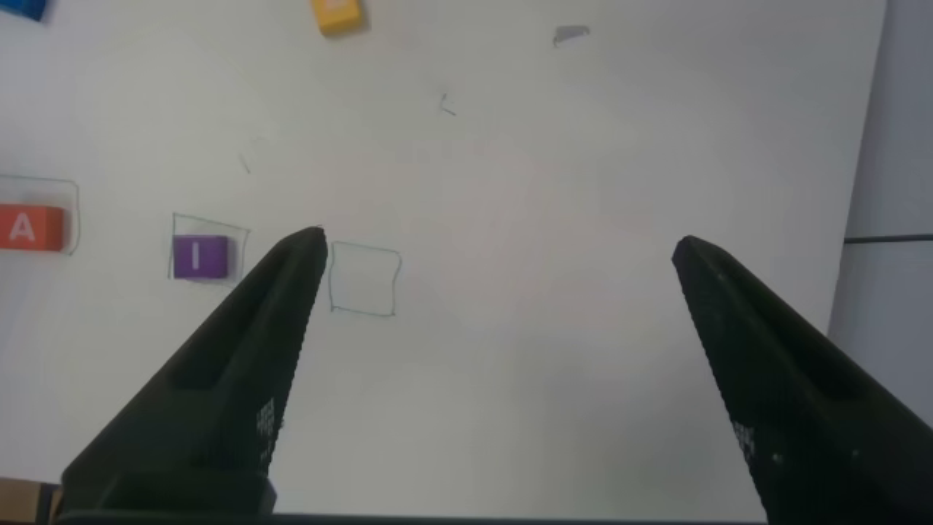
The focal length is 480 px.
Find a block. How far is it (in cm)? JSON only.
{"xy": [198, 250], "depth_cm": 31.6}
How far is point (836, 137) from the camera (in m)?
0.361
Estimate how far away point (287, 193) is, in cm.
33.4
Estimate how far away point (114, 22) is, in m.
0.320
